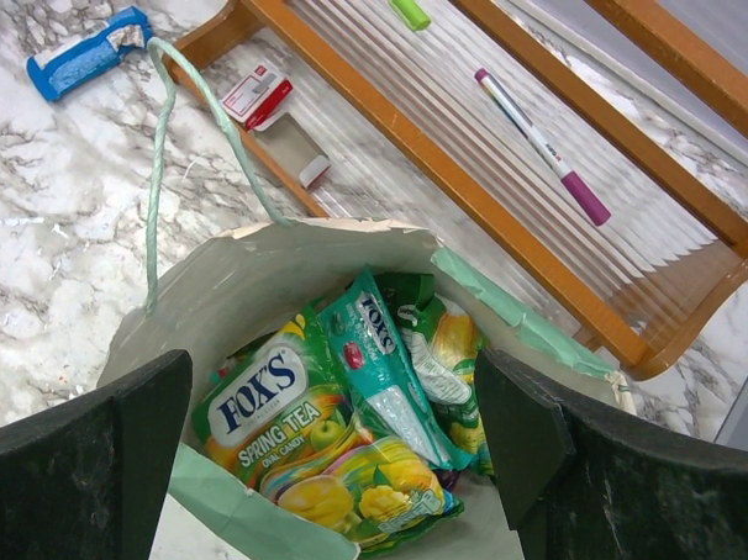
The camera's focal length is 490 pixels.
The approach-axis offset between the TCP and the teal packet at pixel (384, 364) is 81 mm.
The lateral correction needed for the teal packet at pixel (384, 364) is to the right.
